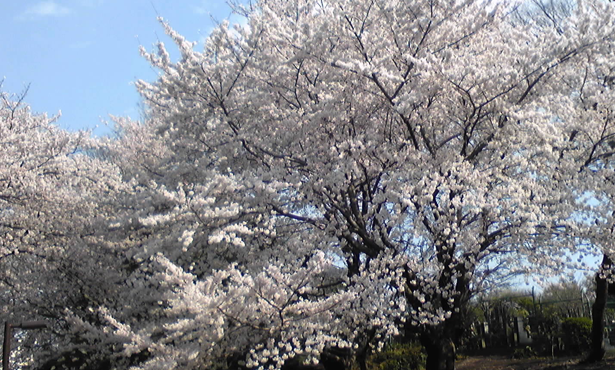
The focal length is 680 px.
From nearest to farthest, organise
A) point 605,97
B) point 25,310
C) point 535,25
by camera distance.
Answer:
point 605,97 < point 535,25 < point 25,310

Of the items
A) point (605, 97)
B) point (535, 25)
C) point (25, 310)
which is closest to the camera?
point (605, 97)

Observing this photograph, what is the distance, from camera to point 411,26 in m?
9.80

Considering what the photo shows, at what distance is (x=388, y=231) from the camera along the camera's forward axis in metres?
10.0

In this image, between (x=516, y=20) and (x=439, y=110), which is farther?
(x=516, y=20)

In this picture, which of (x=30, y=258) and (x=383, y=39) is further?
(x=30, y=258)

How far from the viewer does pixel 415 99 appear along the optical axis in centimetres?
909

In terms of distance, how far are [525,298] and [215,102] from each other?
13912mm

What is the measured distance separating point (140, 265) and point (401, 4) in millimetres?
7282

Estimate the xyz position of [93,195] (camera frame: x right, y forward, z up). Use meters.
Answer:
(-4.49, 14.62, -0.23)

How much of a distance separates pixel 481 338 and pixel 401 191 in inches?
458

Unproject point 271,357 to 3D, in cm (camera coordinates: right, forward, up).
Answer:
(-50, 955, -242)

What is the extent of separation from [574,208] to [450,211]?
1847 mm

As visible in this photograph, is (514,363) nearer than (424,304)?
No

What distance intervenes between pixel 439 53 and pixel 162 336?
22.2 ft

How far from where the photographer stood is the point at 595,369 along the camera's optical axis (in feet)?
47.2

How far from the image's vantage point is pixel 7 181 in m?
15.7

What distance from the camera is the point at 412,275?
388 inches

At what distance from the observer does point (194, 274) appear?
1223cm

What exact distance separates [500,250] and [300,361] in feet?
34.9

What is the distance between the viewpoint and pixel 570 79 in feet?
33.5

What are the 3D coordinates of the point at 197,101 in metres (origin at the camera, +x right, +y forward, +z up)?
(-1.72, 10.85, 1.32)

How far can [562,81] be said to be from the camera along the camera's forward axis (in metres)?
10.1
